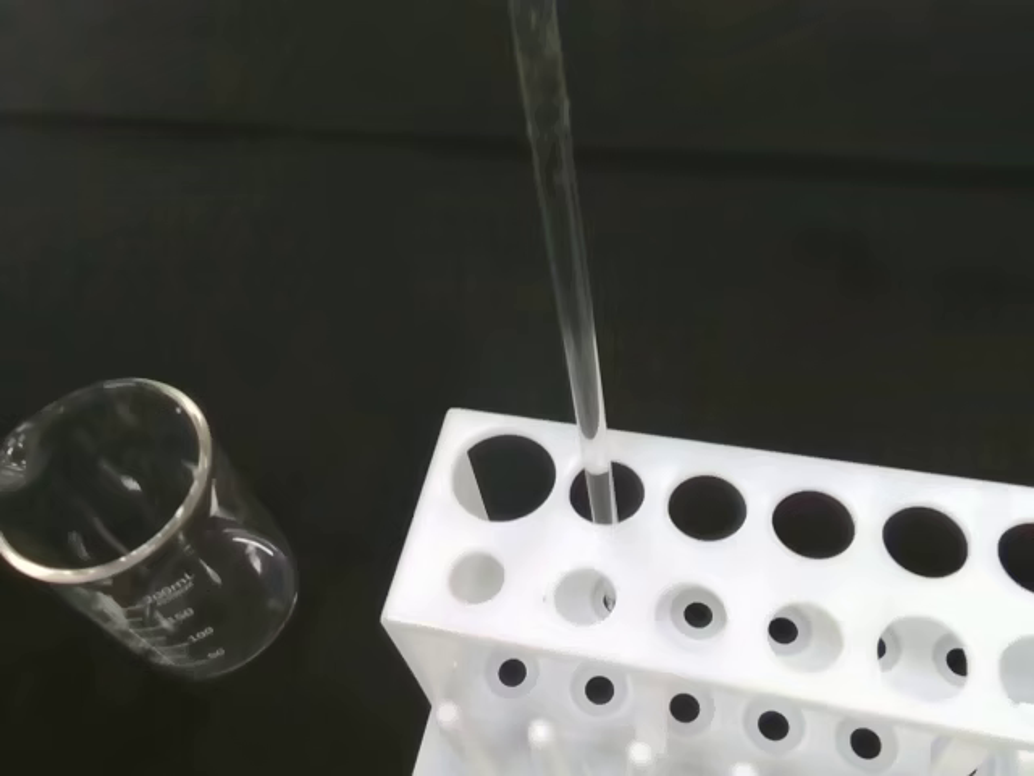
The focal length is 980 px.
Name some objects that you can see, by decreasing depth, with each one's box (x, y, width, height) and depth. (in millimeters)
1. glass beaker: [0, 378, 297, 301]; 332 mm
2. white test tube rack: [383, 411, 651, 365]; 257 mm

